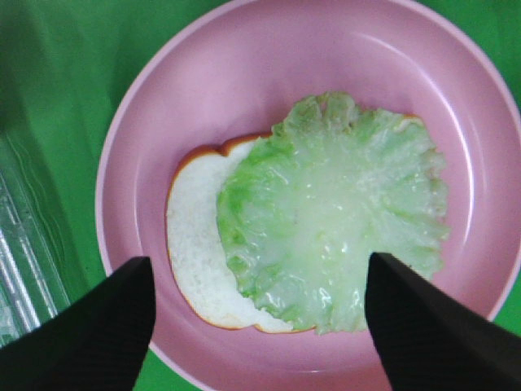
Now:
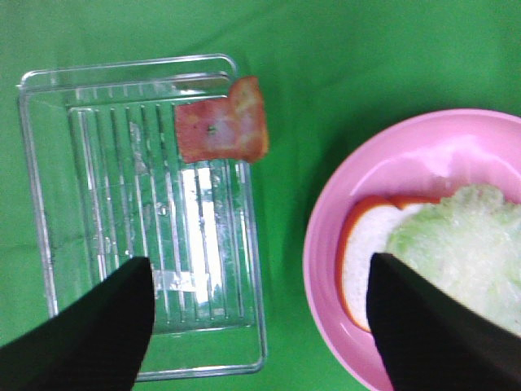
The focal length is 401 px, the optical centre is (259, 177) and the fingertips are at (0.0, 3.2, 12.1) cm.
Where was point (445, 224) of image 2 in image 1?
[286, 160]
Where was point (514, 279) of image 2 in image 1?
[395, 210]
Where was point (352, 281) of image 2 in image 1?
[185, 268]
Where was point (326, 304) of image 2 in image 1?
[171, 305]
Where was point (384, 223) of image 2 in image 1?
[209, 180]
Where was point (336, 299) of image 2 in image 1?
[180, 296]
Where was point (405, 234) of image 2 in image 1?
[238, 186]
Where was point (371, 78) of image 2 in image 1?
out of view
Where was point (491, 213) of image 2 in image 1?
[344, 131]
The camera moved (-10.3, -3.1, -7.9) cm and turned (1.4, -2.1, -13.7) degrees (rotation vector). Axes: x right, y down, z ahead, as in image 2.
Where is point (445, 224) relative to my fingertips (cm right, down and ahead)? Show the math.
Match in image 1: (286, 160)
Lens distortion: small
Without the rotation = (286, 160) rotated by (-1.4, 2.1, 13.7) degrees = (303, 178)
Shift in x = 303 - 445 = -142 px
Pixels from centre = 303 - 259 = 44 px
Depth = (focal length * move right - pixels from centre * move ahead) / shift = (401 * (-10.3) - 44 * (-7.9)) / (-142) = (-4130.3 - (-347.6)) / (-142) = -3782.7 / (-142) = 26.6 cm
Right of the camera = (x - centre x) * depth / focal length = (445 - 259) * 26.6 / 401 = 12.3 cm
Down from the camera = (y - centre y) * depth / focal length = (224 - 177) * 26.6 / 401 = 3.1 cm
Offset = (right, down, depth) - fingertips = (12.3, 3.1, 26.6) - (0.0, 3.2, 12.1) = (12.3, -0.1, 14.5) cm
Between the fingers? no
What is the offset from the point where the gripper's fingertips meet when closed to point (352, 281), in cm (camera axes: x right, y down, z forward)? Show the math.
Match in image 1: (185, 268)
Lens distortion: small
Without the rotation = (185, 268) rotated by (-1.4, 2.1, 13.7) degrees = (179, 259)
Shift in x = 179 - 352 = -173 px
Pixels from centre = 179 - 259 = -80 px
Depth = (focal length * move right - pixels from centre * move ahead) / shift = (401 * (-10.3) - (-80) * (-7.9)) / (-173) = (-4130.3 - 632) / (-173) = -4762.3 / (-173) = 27.5 cm
Right of the camera = (x - centre x) * depth / focal length = (352 - 259) * 27.5 / 401 = 6.4 cm
Down from the camera = (y - centre y) * depth / focal length = (281 - 177) * 27.5 / 401 = 7.1 cm
Offset = (right, down, depth) - fingertips = (6.4, 7.1, 27.5) - (0.0, 3.2, 12.1) = (6.4, 3.9, 15.4) cm
Between the fingers? no
